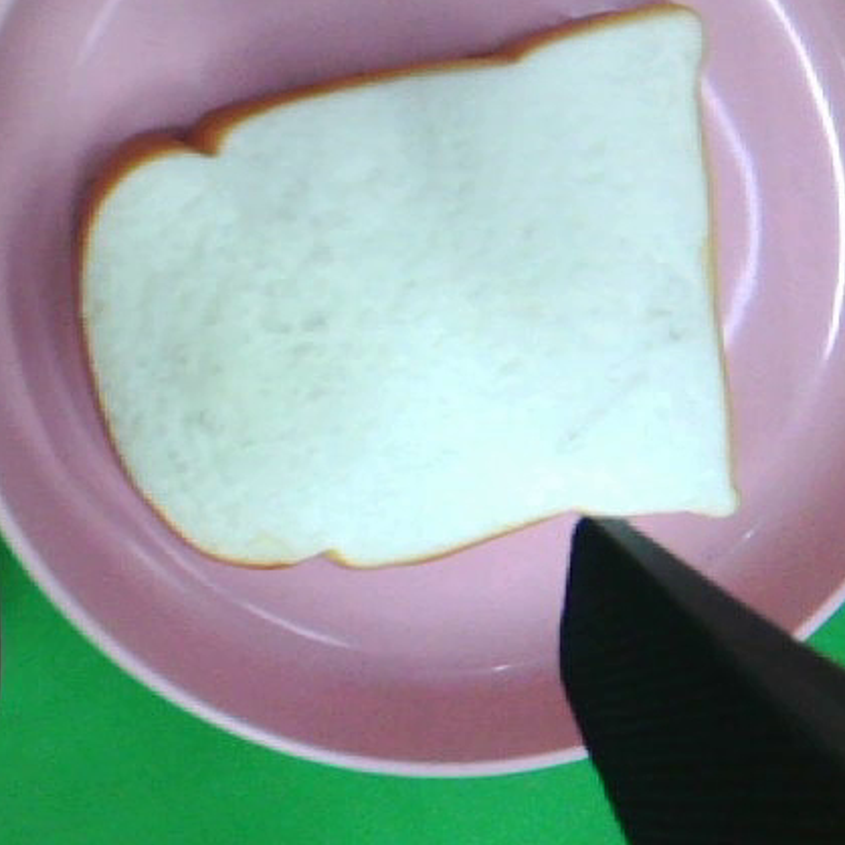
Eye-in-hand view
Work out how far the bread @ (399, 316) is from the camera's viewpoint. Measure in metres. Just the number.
0.198

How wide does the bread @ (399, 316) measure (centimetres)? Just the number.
12.5

